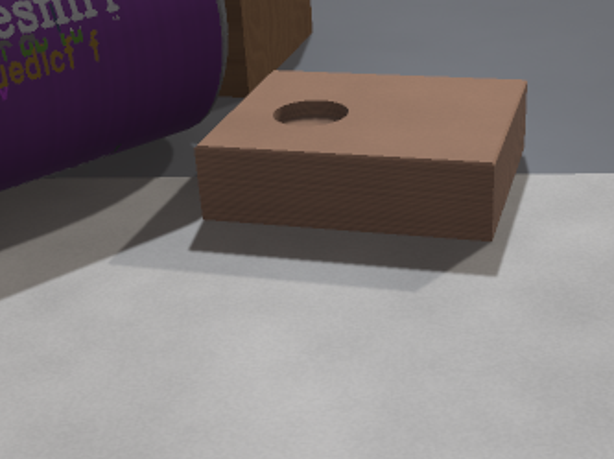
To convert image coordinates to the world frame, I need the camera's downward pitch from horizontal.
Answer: 25°
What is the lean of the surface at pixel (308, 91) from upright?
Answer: 89°
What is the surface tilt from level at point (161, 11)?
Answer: 78°
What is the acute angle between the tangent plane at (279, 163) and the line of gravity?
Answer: 1°
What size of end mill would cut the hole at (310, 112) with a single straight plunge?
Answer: 0.02 m
